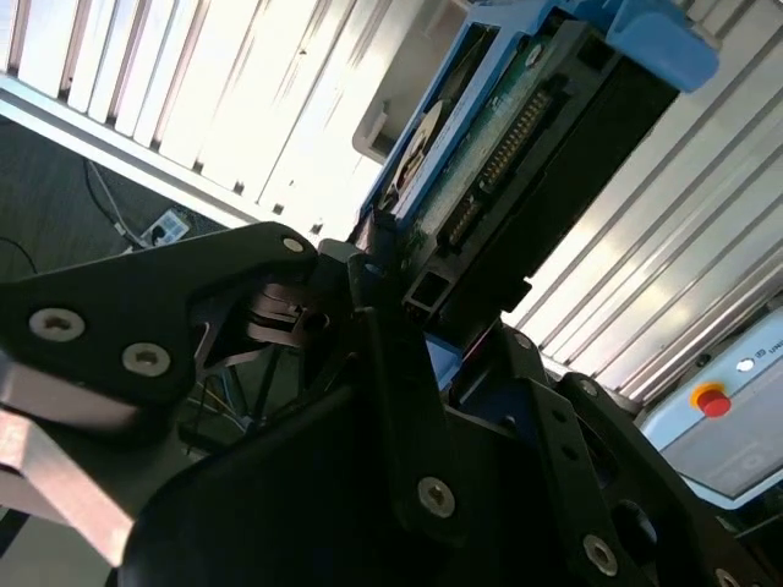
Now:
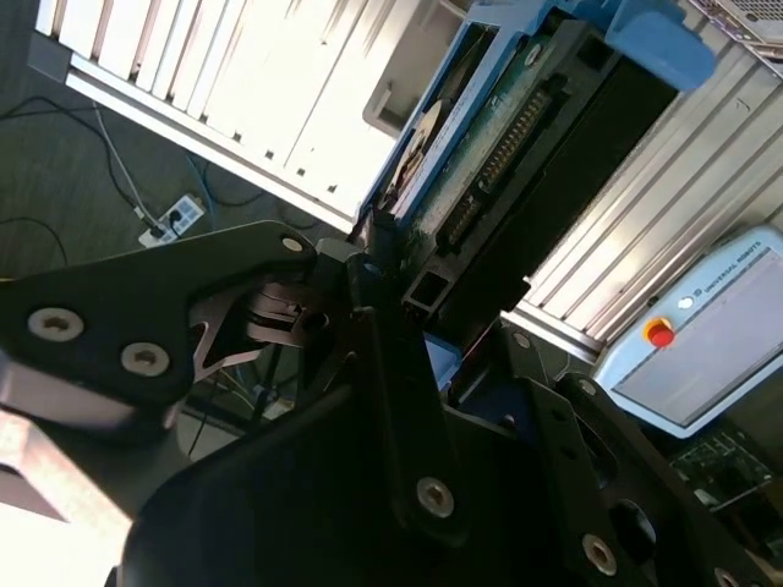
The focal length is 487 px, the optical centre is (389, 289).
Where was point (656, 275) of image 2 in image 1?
[705, 329]
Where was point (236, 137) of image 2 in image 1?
[197, 168]
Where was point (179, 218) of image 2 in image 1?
[162, 234]
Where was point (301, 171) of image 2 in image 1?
[278, 208]
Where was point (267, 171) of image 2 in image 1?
[236, 208]
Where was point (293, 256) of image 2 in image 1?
on the gripper
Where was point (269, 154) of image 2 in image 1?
[239, 188]
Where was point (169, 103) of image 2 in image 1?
[113, 128]
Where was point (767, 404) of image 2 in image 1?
out of view
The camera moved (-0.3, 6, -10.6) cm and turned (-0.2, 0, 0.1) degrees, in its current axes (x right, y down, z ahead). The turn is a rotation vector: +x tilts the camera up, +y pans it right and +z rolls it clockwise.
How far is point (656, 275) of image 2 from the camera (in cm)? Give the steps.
Match in image 1: (705, 329)
Lens distortion: small
With the camera's turn undone = (705, 329) rotated by (0.2, 0, -0.1) degrees = (705, 327)
Shift in y = 327 - 275 = 52 px
Pixels from centre = 327 - 289 = 38 px
Depth = (focal length * move down - pixels from centre * move ahead) / shift = (487 * 6 - 38 * (-10.6)) / 52 = (2922 - (-402.8)) / 52 = 3324.8 / 52 = 63.9 cm
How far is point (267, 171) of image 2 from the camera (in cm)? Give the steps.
Match in image 1: (236, 208)
Lens distortion: small
With the camera's turn undone = (236, 208) rotated by (0.2, 0, -0.1) degrees = (236, 207)
Shift in y = 207 - 171 = 36 px
Pixels from centre = 207 - 289 = -82 px
Depth = (focal length * move down - pixels from centre * move ahead) / shift = (487 * 6 - (-82) * (-10.6)) / 36 = (2922 - 869.2) / 36 = 2052.8 / 36 = 57.0 cm
